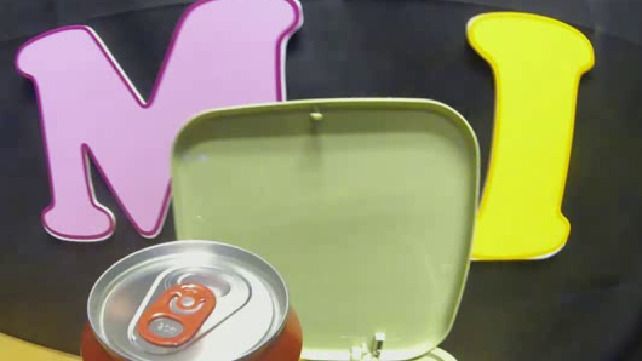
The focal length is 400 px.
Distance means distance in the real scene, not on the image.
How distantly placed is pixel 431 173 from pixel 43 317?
679mm

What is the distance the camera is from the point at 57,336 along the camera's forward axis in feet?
1.799

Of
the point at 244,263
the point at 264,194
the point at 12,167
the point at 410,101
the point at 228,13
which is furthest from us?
the point at 12,167

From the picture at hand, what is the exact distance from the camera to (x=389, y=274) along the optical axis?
0.791ft

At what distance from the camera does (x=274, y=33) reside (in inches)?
14.13

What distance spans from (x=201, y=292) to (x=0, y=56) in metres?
0.509

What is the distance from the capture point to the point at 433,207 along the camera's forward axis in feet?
0.753

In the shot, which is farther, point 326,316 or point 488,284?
point 488,284

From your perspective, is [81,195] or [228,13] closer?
[228,13]

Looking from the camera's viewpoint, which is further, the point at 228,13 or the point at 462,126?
the point at 228,13

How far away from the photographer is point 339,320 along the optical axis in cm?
25.2

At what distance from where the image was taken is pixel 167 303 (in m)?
0.089

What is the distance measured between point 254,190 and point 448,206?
0.392 feet

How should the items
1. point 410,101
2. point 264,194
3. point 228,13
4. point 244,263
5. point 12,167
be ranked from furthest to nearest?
point 12,167 → point 228,13 → point 264,194 → point 410,101 → point 244,263

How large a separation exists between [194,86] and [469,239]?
30.0 centimetres

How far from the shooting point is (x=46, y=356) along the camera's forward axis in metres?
0.563

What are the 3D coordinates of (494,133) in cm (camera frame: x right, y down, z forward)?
(18.6, -5.5, 37.9)

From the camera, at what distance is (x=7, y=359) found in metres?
0.521

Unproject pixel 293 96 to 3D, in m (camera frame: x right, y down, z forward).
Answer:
(-0.023, -0.093, 0.377)

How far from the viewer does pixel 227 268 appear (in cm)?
10.3

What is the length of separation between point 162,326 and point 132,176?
0.366 meters

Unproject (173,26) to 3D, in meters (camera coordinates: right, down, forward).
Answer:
(-0.139, -0.185, 0.357)

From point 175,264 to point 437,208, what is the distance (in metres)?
0.170
